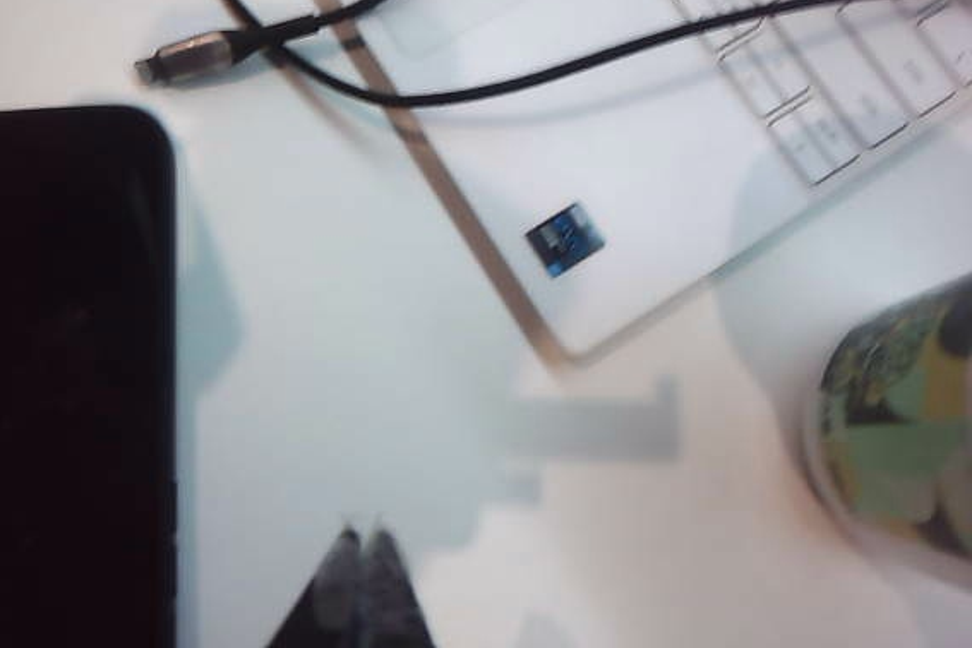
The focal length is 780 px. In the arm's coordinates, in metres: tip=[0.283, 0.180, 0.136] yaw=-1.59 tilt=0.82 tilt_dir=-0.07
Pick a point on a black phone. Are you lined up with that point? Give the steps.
Black phone: pixel (19, 381)
Spot straight below the gripper: (375, 492)
Error right in the picture ~ -0.085 m
Error up in the picture ~ 0.024 m
Picture right, in the arm's axes = (cos(yaw), sin(yaw)) = (cos(-1.59), sin(-1.59)) = (-0.019, -1.000)
Picture up, in the arm's axes = (-sin(yaw), cos(yaw)) = (1.000, -0.019)
Move = error right * picture right + error up * picture up = -0.085 * (-0.019, -1.000) + 0.024 * (1.000, -0.019) = (0.026, 0.085) m
Goal = tip + move = (0.283, 0.180) + (0.026, 0.085) = (0.309, 0.265) m
Length of the move = sqrt(0.026**2 + 0.085**2) = 0.089 m
Lined up (within 0.02 m)? 0.089 >= 0.02, so no
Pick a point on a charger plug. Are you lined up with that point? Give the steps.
Charger plug: pixel (192, 55)
Spot straight below the gripper: (375, 492)
Error right in the picture ~ -0.054 m
Error up in the picture ~ 0.113 m
Picture right, in the arm's axes = (cos(yaw), sin(yaw)) = (cos(-1.59), sin(-1.59)) = (-0.019, -1.000)
Picture up, in the arm's axes = (-sin(yaw), cos(yaw)) = (1.000, -0.019)
Move = error right * picture right + error up * picture up = -0.054 * (-0.019, -1.000) + 0.113 * (1.000, -0.019) = (0.114, 0.052) m
Goal = tip + move = (0.283, 0.180) + (0.114, 0.052) = (0.397, 0.232) m
Length of the move = sqrt(0.114**2 + 0.052**2) = 0.125 m
Lined up (within 0.02 m)? 0.125 >= 0.02, so no
